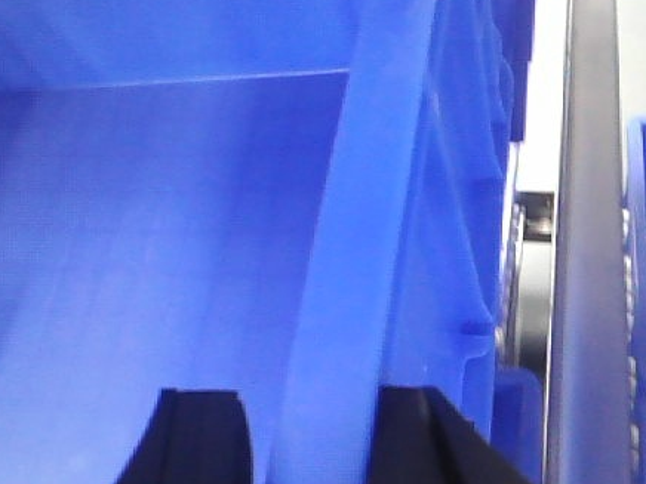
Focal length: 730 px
### What is the depth value of the surface at (122, 281)? Use mm. Leave out the unit.
324

### What is the depth value of the surface at (356, 361)? Use mm. Leave out the unit.
114

### What is the depth value of the surface at (325, 382)? Use mm. Leave out the unit.
114

### What is the depth value of the surface at (615, 397)? Use mm. Leave out the unit.
369

